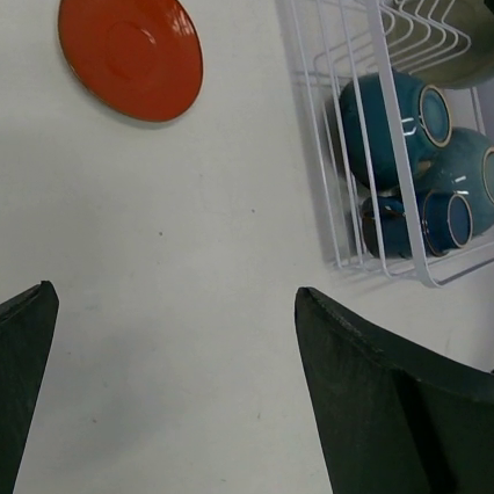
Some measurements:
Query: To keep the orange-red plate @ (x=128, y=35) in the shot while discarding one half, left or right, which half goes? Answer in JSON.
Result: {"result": "right"}
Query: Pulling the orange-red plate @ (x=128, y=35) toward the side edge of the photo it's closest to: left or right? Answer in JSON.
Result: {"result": "left"}
